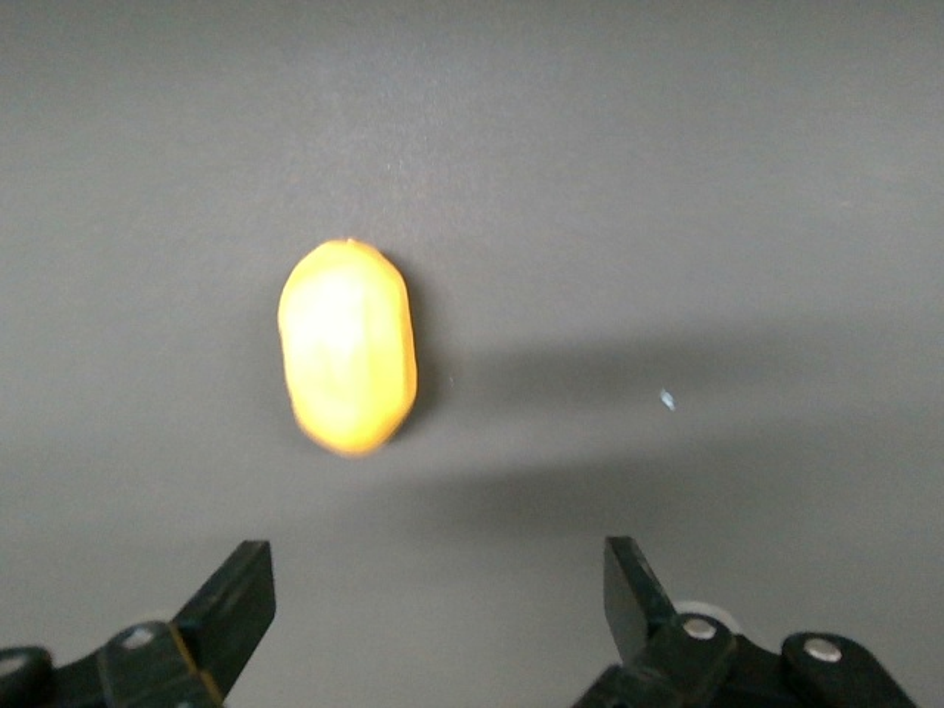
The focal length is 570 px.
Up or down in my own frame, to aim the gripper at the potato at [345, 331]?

Up

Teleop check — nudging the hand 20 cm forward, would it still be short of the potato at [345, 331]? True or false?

False

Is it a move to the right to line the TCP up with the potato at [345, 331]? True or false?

False

